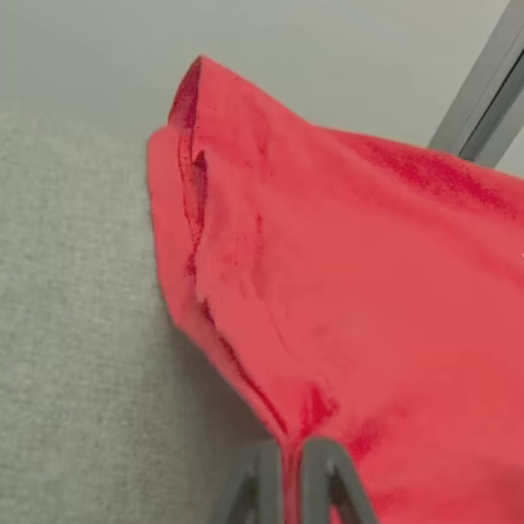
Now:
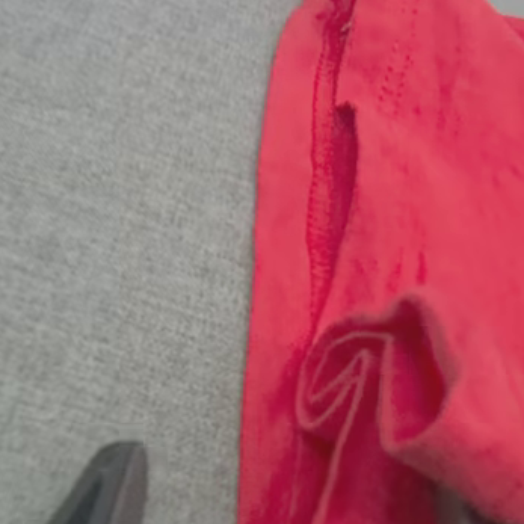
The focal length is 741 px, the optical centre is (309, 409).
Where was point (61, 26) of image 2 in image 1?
out of view
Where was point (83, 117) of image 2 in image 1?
out of view
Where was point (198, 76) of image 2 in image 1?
out of view
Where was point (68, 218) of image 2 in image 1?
out of view
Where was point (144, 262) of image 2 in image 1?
out of view
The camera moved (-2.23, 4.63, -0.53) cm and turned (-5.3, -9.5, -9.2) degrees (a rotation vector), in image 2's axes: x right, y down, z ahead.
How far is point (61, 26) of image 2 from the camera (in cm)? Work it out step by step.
In image 1: out of view, so can't triangulate
Estimated depth ≈ 17.4 cm
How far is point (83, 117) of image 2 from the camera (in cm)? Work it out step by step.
In image 1: out of view, so can't triangulate
Estimated depth ≈ 15.9 cm
